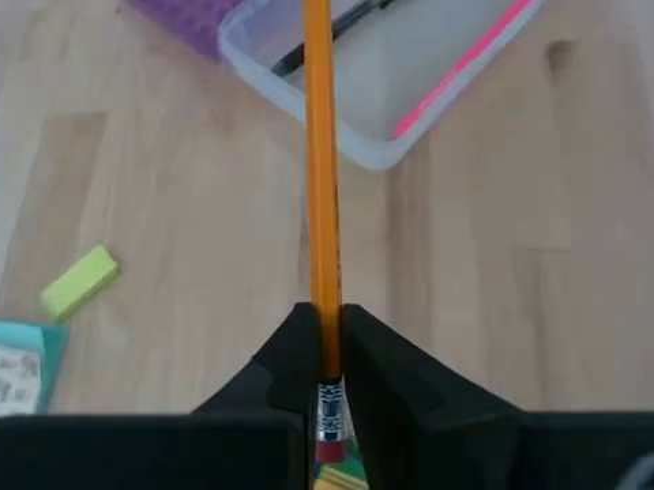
What is the direct line distance between the point at [462, 276] and the point at [263, 214]? [millimetres]

About 113 millimetres.

Can you tell how far the point at [66, 37] is from the camera? [millimetres]

About 320 millimetres.

I'm trying to figure out if the point at [131, 93] or the point at [263, 214] is closer to the camera. Which?

The point at [263, 214].

Is the point at [462, 276] at a shallower depth than the point at [270, 404]?

No.

Need the camera-distance difference: the point at [527, 291] minus the point at [14, 423]. [millimetres]

About 191 millimetres.

